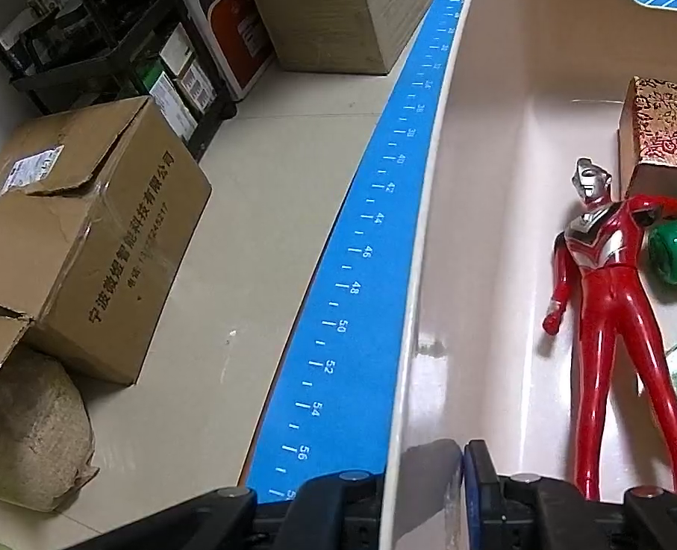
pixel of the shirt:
Shirt not found.
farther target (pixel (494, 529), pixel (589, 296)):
Pixel (589, 296).
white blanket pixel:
White blanket not visible.
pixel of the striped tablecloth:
Not found.
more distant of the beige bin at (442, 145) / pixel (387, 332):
Pixel (387, 332).
